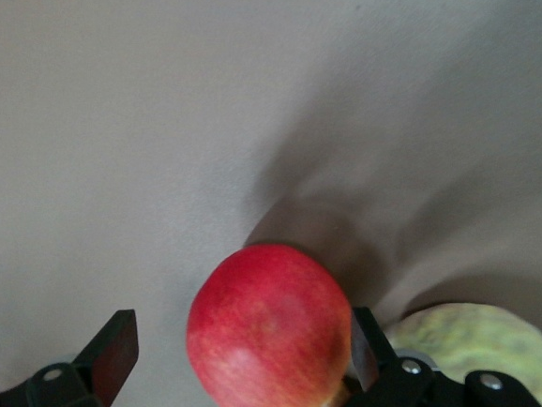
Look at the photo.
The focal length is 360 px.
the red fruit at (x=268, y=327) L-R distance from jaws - Right by 1.1 cm.
